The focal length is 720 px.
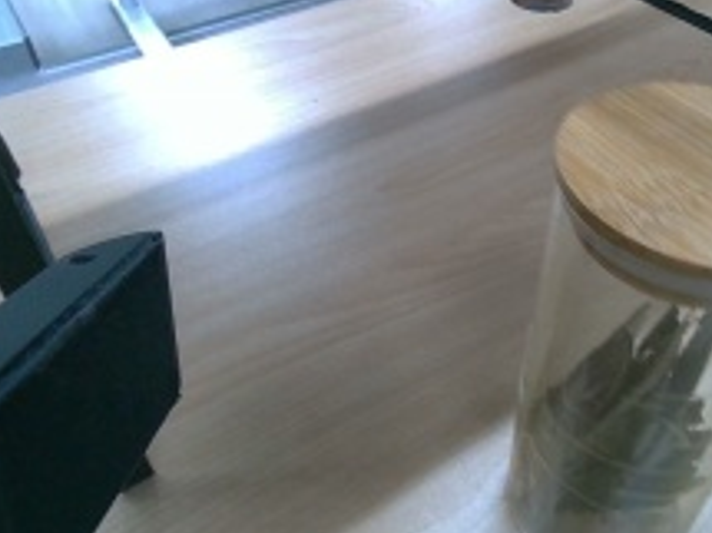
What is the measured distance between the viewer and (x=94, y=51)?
1745 mm

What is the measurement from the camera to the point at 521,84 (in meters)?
0.450

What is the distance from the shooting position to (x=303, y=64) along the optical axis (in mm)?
482

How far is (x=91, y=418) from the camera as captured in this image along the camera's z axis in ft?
0.246

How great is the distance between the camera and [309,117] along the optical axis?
43.8 centimetres

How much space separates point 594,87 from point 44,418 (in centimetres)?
43.7

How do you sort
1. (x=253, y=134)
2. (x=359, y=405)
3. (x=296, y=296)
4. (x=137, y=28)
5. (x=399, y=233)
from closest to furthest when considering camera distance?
(x=359, y=405), (x=296, y=296), (x=399, y=233), (x=253, y=134), (x=137, y=28)

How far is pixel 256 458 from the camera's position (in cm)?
28.2

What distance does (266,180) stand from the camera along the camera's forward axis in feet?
1.305

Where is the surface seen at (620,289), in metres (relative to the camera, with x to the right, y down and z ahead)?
(0.056, 0.005, 0.147)

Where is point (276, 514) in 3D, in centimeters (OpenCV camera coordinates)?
(-2.7, 8.8, 26.6)

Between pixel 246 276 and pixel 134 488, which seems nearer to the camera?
pixel 134 488

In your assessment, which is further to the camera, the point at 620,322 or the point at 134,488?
the point at 134,488

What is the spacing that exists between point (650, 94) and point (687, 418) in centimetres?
7.9

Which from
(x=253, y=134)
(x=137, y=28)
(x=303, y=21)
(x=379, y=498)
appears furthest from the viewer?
(x=137, y=28)

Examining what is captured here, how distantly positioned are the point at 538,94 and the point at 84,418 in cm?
41.3

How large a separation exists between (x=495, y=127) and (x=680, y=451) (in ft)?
0.909

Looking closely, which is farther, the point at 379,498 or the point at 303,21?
the point at 303,21

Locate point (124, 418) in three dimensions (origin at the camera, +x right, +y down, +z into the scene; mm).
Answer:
(-25, 16, 82)

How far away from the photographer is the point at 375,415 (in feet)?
0.953

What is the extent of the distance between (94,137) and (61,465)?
39.7 centimetres

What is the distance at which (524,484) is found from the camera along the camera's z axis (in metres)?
0.233

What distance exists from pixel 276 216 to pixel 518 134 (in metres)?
0.150
